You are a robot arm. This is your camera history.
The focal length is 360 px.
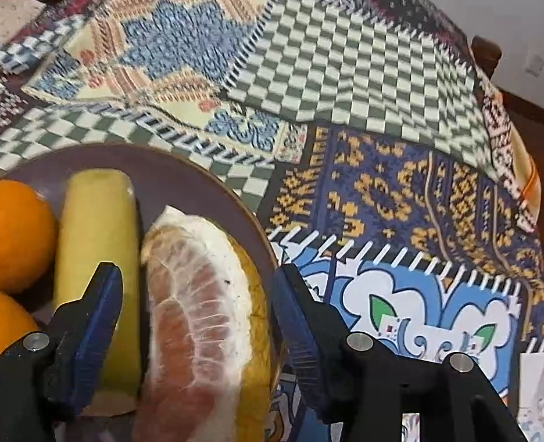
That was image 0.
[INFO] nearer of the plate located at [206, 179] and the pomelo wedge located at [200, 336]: pomelo wedge
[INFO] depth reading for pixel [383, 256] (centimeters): 18.4
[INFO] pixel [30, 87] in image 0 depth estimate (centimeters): 24.2
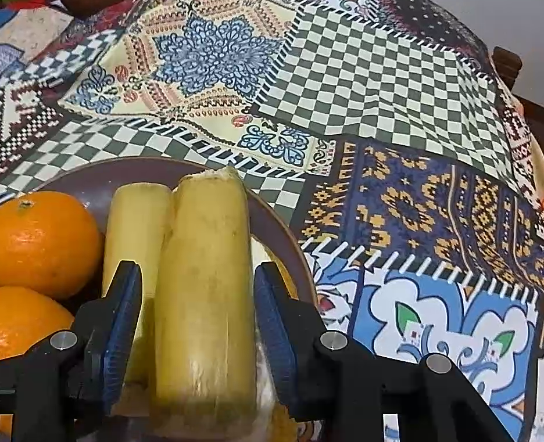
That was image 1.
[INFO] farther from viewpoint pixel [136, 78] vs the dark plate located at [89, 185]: pixel [136, 78]
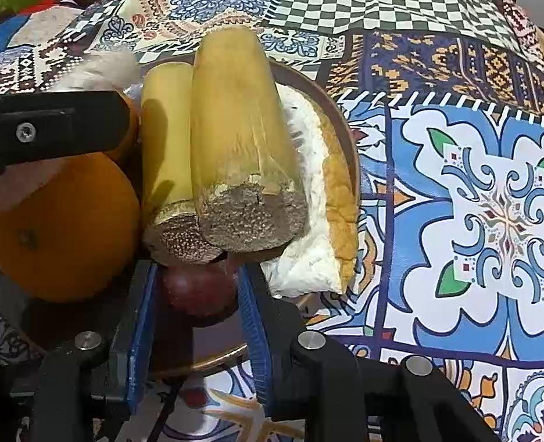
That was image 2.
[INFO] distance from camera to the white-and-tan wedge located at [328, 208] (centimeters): 12.7
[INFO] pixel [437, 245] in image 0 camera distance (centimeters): 19.9
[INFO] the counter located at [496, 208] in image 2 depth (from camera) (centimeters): 15.3
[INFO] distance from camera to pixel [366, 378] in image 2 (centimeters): 7.5
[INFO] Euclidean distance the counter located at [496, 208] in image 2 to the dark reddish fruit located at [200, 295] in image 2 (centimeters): 14.4
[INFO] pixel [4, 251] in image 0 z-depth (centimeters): 11.7
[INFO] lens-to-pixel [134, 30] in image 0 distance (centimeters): 29.9
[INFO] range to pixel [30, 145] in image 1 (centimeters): 23.3
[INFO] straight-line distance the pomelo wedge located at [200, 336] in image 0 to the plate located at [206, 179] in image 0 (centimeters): 8.0
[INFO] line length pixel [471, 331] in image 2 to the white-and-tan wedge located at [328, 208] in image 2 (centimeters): 7.9
